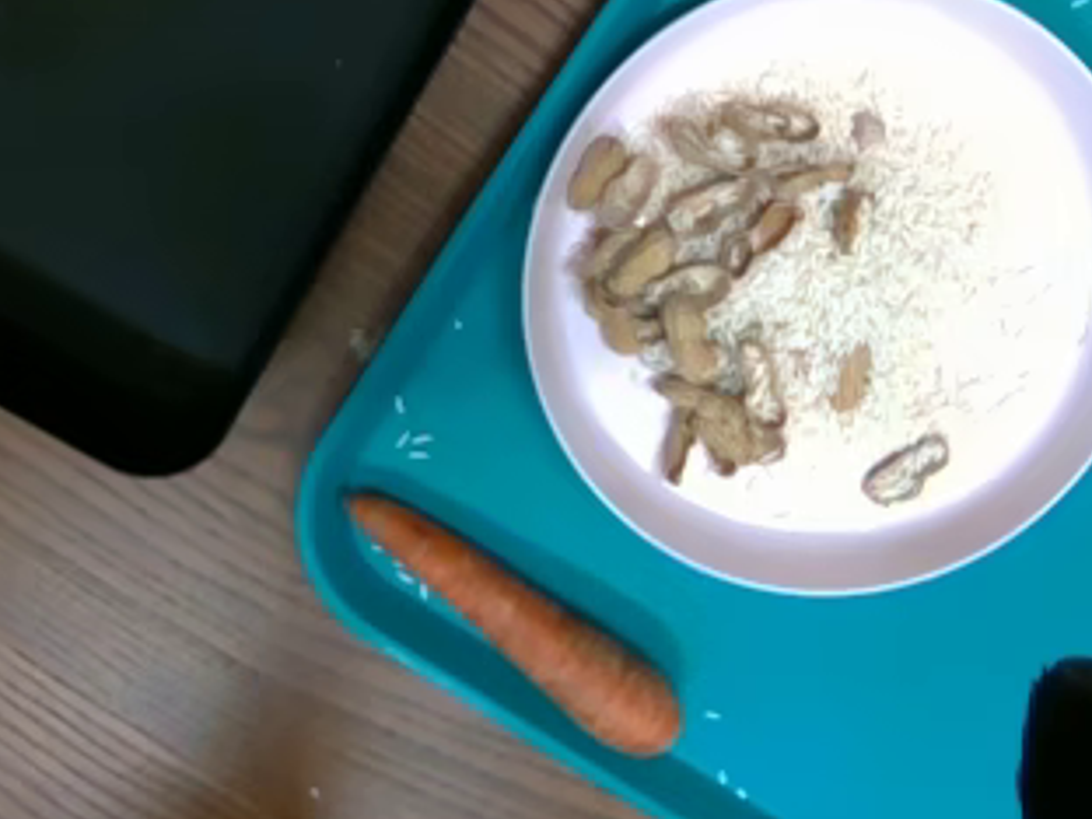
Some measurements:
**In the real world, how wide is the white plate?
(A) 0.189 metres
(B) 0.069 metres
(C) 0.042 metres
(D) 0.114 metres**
(A)

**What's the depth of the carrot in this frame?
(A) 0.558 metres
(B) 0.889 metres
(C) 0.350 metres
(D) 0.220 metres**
(C)

